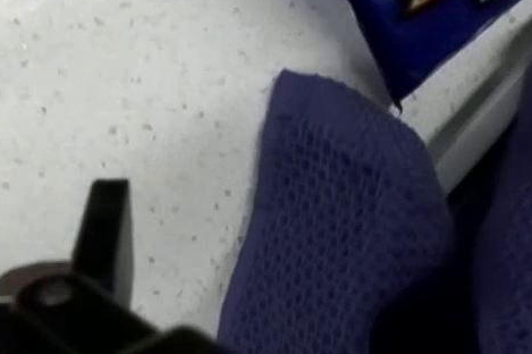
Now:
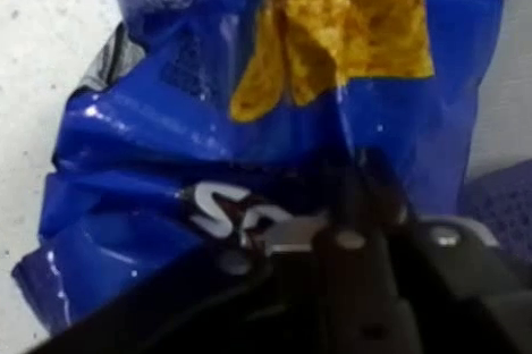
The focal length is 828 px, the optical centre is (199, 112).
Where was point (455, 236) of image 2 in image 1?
on the gripper
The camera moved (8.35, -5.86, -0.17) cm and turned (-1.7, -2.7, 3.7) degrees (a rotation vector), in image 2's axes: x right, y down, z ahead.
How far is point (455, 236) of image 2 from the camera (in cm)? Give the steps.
In image 1: it moves with the camera, so can't triangulate
Depth ~ 12.6 cm
